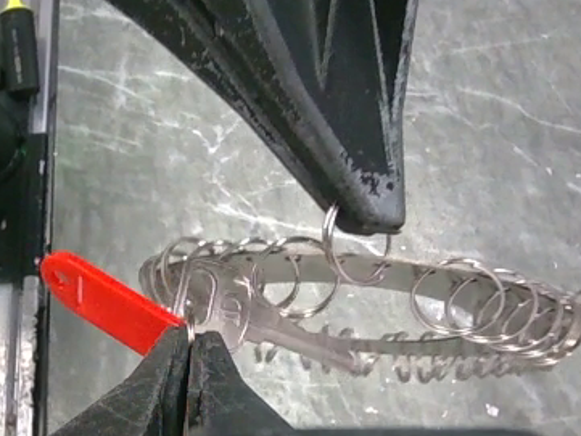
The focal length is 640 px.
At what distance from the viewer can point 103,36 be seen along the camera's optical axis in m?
0.507

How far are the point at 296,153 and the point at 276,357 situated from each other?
0.281 m

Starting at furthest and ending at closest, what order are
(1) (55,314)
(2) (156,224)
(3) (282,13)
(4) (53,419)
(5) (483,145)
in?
(5) (483,145)
(2) (156,224)
(1) (55,314)
(4) (53,419)
(3) (282,13)

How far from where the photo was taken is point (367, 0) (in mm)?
167

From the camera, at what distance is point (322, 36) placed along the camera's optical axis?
14.9 cm

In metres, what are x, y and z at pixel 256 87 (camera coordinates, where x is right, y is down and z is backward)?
(-0.008, -0.029, -0.144)

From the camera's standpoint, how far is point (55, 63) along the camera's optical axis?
0.494 metres

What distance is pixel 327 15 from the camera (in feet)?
0.491

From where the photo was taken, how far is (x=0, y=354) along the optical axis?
400mm

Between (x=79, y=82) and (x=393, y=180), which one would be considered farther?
(x=79, y=82)

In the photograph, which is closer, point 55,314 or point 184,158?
point 55,314

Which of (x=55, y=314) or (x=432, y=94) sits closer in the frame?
(x=55, y=314)

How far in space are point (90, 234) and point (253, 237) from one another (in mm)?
116

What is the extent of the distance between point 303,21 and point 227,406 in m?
0.093

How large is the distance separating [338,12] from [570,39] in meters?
0.421

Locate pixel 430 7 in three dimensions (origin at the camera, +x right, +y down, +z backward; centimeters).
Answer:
(10.8, -16.5, -52.6)

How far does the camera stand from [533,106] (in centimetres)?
49.3

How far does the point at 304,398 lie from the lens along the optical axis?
0.400 metres

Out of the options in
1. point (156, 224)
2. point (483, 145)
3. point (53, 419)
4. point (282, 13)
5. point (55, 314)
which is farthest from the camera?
point (483, 145)

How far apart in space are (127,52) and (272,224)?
0.187m

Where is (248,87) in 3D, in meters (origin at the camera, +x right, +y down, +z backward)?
(-0.010, -0.029, -0.146)

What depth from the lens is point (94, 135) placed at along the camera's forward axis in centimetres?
47.0

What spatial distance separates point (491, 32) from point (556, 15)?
0.175ft
